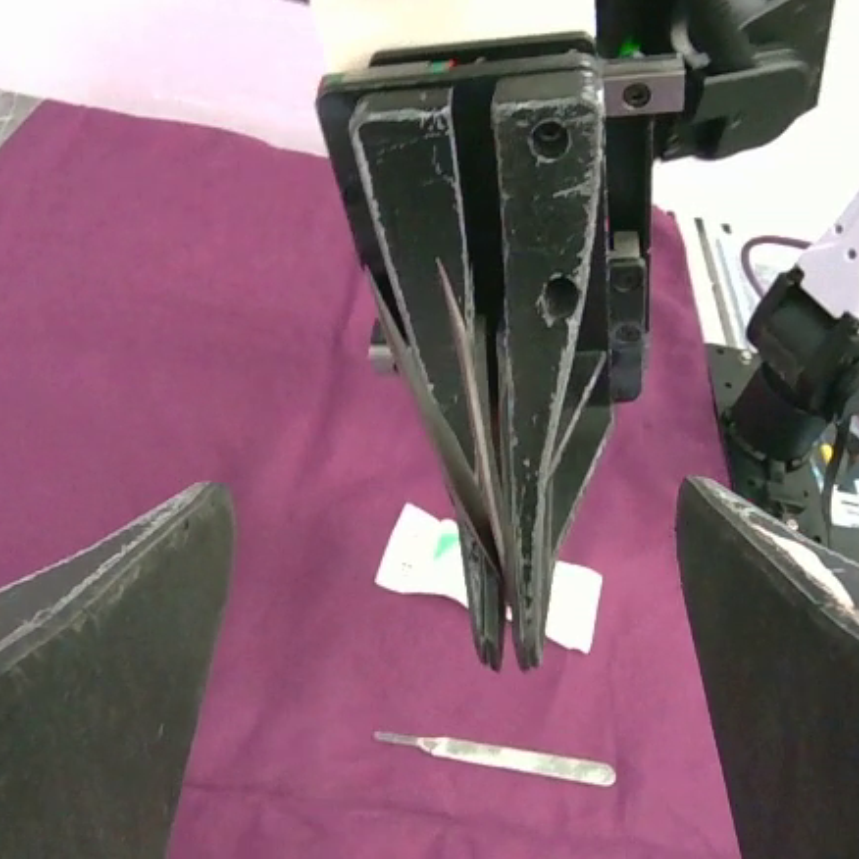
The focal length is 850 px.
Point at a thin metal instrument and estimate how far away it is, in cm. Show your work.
Location: (493, 756)
Edges: (375, 734), (614, 777)
Apparent size = sqrt((614 - 375)^2 + (777 - 734)^2) = 243 px
True size ≈ 12.5 cm
Depth = focal length * true size / apparent size = 850 * 12.5 / 243 = 43.7 cm
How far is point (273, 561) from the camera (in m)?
0.476
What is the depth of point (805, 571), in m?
0.099
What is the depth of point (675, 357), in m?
0.684
